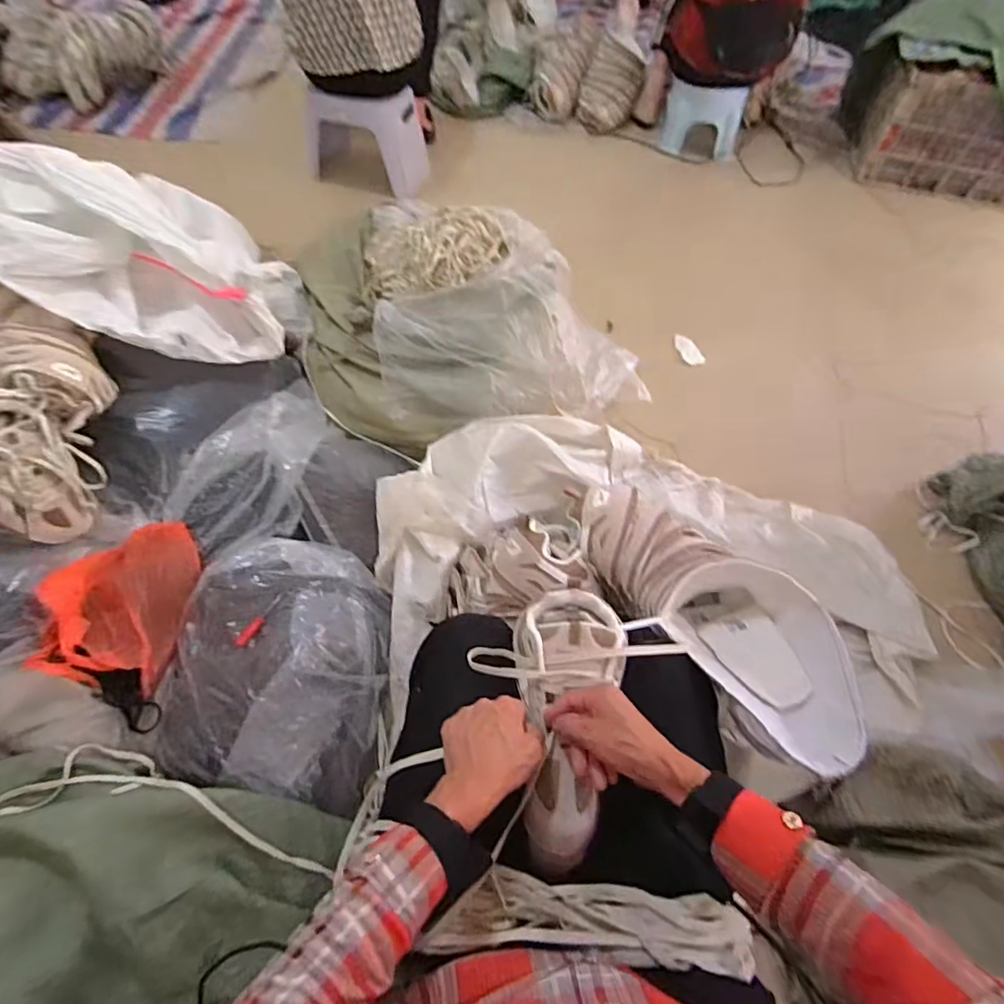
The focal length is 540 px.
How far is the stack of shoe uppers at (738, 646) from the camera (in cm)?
65.7
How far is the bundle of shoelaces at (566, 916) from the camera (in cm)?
45.5
